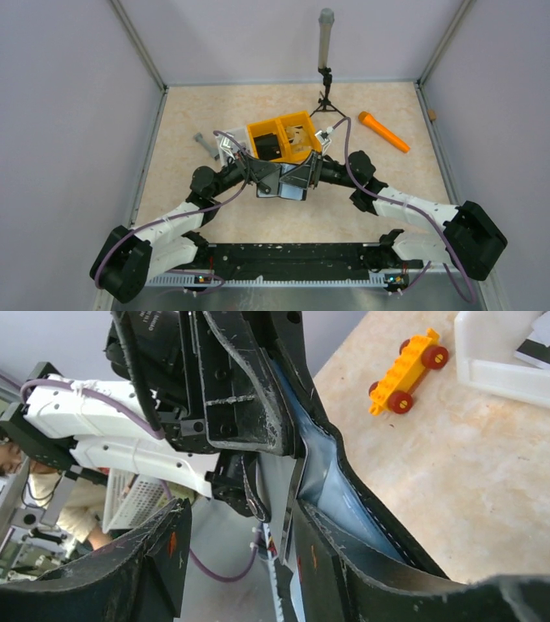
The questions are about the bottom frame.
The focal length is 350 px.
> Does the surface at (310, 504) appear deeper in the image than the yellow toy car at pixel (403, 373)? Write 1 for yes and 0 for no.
0
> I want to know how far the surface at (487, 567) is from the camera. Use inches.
11.8 in
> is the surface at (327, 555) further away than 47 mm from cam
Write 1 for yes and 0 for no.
1
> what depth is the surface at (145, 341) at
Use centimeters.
24.9 cm
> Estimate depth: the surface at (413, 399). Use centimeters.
44.4 cm
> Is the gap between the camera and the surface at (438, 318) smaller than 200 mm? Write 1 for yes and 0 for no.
0
